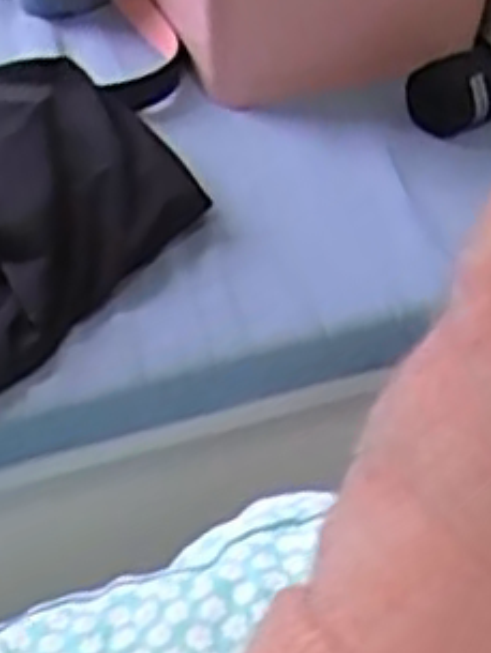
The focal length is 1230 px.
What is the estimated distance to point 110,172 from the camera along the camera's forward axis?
3.427 feet

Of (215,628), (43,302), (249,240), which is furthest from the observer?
(249,240)

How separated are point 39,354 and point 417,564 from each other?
0.59 metres

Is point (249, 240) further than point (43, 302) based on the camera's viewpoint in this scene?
Yes

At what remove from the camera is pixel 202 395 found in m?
0.96

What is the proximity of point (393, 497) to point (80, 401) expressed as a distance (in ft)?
1.78

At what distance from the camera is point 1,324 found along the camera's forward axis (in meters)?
0.95

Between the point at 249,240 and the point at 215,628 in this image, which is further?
the point at 249,240

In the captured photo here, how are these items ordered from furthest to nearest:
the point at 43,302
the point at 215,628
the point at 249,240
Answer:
the point at 249,240
the point at 43,302
the point at 215,628

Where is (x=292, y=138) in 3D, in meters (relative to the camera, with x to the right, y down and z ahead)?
(0.046, -0.185, 1.205)

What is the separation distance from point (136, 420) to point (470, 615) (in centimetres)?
59.3

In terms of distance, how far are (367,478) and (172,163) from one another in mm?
682

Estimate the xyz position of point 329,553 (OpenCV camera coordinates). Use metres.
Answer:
(0.027, 0.073, 0.396)

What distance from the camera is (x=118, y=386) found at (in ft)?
3.02

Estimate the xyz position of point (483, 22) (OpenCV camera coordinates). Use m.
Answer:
(0.249, -0.318, 1.285)

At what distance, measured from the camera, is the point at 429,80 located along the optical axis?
4.030 feet

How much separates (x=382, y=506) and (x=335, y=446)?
0.68m

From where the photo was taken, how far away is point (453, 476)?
1.202ft

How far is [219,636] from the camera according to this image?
711 millimetres

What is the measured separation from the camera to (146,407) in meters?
0.94

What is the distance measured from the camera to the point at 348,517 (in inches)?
15.68

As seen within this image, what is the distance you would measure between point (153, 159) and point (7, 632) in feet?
1.50
